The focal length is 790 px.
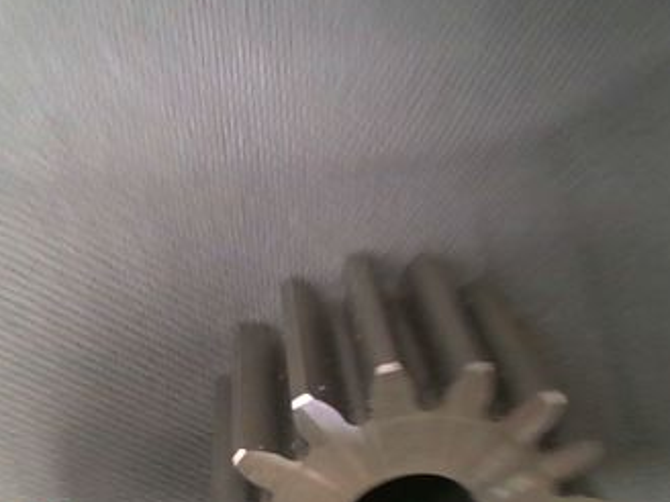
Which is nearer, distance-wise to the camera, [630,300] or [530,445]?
[530,445]

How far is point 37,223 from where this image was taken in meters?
0.092

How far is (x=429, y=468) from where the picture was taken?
8.1 cm

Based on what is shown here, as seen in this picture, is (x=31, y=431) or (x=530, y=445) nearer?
(x=530, y=445)

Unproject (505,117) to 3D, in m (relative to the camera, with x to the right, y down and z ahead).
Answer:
(0.019, -0.015, 0.090)

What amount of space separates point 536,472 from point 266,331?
3.7 centimetres

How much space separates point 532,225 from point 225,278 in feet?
0.124

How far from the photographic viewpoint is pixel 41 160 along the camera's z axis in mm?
89

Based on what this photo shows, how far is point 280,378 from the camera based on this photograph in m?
0.091

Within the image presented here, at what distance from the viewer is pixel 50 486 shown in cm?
10.7

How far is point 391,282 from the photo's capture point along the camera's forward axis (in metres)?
0.097

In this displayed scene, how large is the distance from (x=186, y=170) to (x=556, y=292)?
0.048m

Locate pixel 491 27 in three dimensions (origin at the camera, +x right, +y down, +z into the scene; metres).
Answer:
(0.017, -0.024, 0.087)

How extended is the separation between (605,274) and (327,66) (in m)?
0.044

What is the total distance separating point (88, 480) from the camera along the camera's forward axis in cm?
10.7

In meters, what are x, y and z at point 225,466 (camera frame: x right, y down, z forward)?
(-0.012, 0.024, 0.086)

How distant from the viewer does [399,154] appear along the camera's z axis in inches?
3.59

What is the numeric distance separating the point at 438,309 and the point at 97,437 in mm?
50

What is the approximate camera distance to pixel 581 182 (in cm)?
9.4
